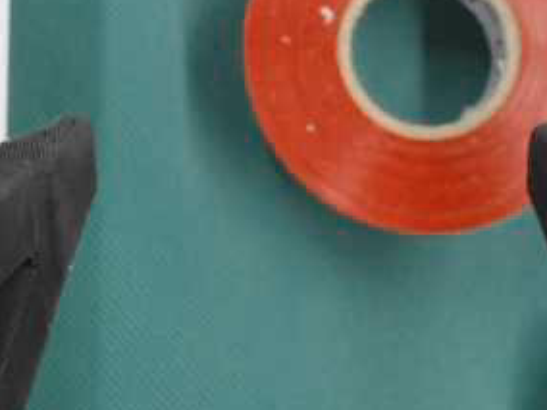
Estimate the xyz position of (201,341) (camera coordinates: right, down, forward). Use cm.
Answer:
(-1.5, 2.8, 25.9)

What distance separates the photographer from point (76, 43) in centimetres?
25.8

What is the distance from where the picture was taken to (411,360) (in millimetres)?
260

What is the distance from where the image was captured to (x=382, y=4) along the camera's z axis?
0.854 ft

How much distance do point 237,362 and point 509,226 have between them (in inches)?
2.52

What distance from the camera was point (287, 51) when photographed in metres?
0.243

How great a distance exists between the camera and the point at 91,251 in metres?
0.258

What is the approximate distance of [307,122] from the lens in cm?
24.3

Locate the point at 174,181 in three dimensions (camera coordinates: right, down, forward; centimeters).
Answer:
(-2.1, -0.5, 25.9)

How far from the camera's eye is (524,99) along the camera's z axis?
0.798 feet

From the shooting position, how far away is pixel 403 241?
0.260 metres

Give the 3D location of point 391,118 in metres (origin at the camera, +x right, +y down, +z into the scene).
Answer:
(0.024, -0.017, 0.244)

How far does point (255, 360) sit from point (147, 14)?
7.6 centimetres

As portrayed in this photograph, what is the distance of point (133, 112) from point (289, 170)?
1.50 inches

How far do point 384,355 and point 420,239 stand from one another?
0.025m

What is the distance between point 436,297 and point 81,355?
7.5 cm

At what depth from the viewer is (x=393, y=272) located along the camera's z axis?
260mm

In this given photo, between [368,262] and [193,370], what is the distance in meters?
0.043
